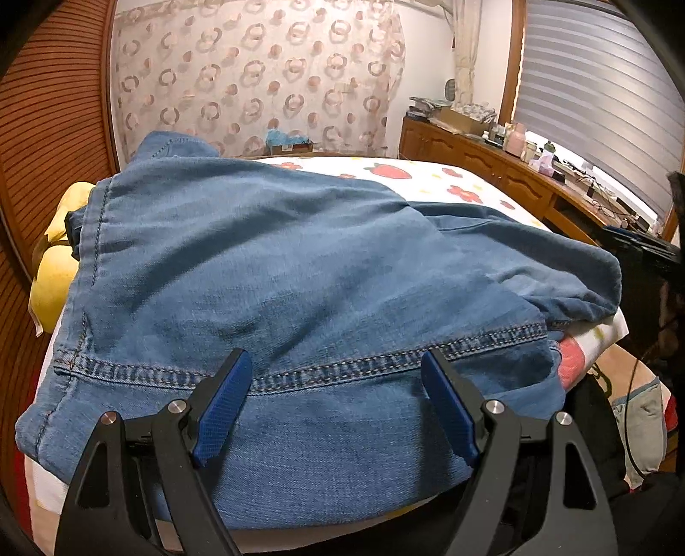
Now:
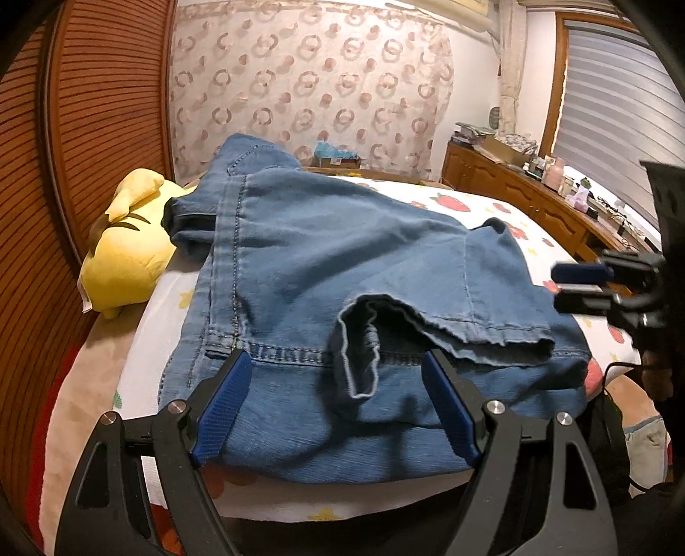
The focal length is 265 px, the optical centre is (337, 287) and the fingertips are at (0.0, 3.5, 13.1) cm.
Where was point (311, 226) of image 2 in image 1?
[175, 217]
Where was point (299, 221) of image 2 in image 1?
[164, 214]
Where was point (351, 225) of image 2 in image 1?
[222, 207]
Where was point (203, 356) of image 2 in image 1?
[53, 372]
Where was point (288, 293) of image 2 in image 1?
[129, 300]
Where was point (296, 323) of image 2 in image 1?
[137, 335]
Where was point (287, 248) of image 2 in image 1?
[145, 247]
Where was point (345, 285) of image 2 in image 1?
[195, 281]
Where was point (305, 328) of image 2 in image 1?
[142, 340]
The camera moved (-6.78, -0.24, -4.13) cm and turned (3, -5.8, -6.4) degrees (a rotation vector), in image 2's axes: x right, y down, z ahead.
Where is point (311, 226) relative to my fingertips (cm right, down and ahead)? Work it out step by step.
Same point in image 1: (175, 217)
Lens distortion: too large to triangulate
Depth ≈ 20.2 cm
Right of the camera ≈ -2.0 cm
Down from the camera ≈ -4.8 cm
From the fingertips = (right, down, depth) − fingertips = (-2.0, -4.8, 20.2) − (0.0, 3.5, 13.1) = (-2.0, -8.3, 7.1) cm
Between the fingers? no
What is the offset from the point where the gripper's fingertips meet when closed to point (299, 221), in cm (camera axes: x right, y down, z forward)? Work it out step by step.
Same point in image 1: (164, 214)
Lens distortion: too large to triangulate
Depth ≈ 20.0 cm
Right of the camera ≈ -2.9 cm
Down from the camera ≈ -5.2 cm
From the fingertips = (right, down, depth) − fingertips = (-2.9, -5.2, 20.0) − (0.0, 3.5, 13.1) = (-2.9, -8.7, 6.9) cm
Between the fingers? no
